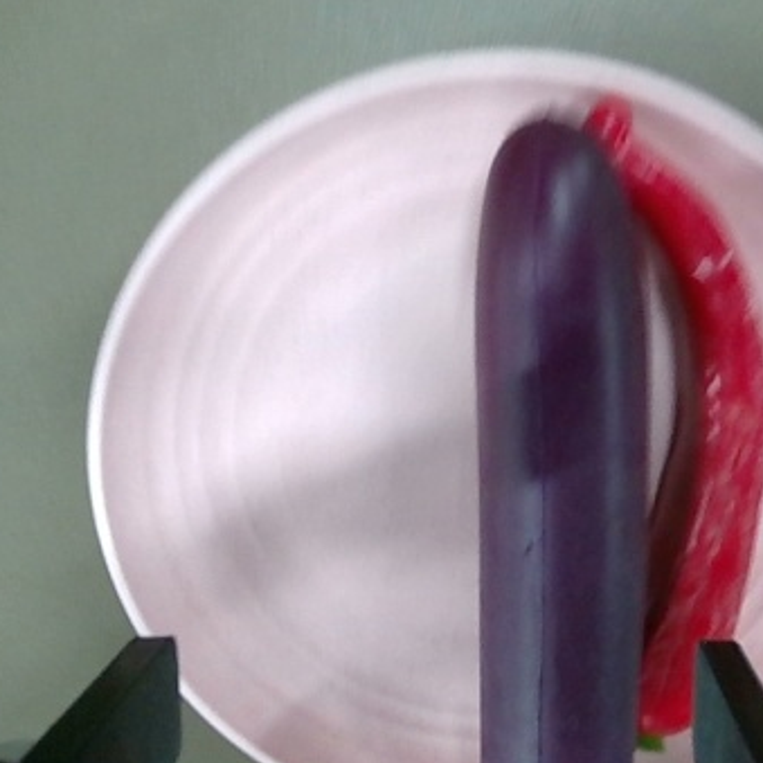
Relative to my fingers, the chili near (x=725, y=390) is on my right.
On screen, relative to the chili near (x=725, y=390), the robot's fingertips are lower.
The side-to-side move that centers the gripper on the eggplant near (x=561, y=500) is 1 in to the right.
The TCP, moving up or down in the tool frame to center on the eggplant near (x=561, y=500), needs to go 1 in up.
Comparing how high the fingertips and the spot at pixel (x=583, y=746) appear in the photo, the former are higher.
